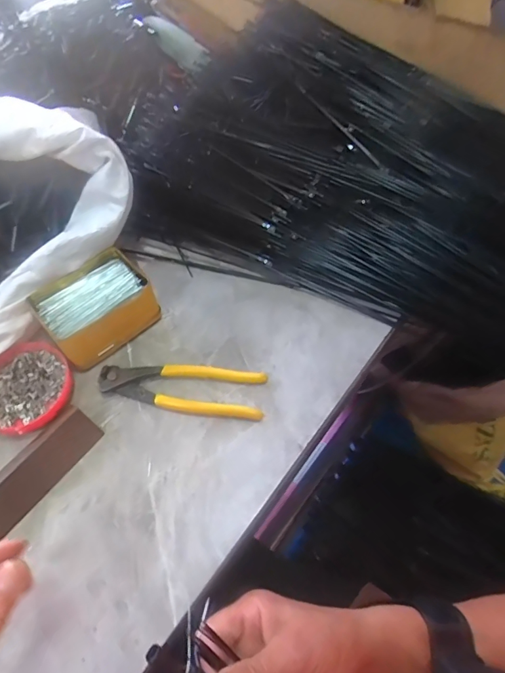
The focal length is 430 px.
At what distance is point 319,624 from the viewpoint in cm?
31.5

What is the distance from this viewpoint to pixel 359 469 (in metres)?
1.144

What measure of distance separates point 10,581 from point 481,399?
31.59 inches

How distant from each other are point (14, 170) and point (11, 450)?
292mm

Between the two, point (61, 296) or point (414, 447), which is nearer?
point (61, 296)

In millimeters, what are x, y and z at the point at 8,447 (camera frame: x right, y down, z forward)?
(-233, 105, 407)

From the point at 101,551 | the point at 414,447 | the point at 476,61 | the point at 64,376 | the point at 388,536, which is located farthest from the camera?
the point at 414,447

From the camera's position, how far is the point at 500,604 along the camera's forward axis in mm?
371

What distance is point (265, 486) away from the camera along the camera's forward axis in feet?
1.242

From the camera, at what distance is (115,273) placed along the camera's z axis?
46.8 cm

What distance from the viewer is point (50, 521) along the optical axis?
0.369 meters

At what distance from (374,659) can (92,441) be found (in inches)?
11.33

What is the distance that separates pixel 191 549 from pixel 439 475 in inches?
37.37

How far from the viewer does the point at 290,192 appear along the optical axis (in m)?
0.510

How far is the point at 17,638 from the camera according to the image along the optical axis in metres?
0.326

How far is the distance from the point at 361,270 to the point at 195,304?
0.195 metres

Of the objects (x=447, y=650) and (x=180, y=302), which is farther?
(x=180, y=302)

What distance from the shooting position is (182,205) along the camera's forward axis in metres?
0.526

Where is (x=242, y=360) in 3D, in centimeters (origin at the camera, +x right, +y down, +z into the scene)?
(-1.1, 2.5, 45.0)

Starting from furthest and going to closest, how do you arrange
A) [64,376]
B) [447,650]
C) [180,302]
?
[180,302], [64,376], [447,650]

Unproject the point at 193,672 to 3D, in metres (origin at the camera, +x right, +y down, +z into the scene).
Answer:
(-0.036, 0.205, 0.267)

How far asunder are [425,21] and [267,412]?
51.3 cm

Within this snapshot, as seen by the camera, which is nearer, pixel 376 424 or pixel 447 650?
pixel 447 650
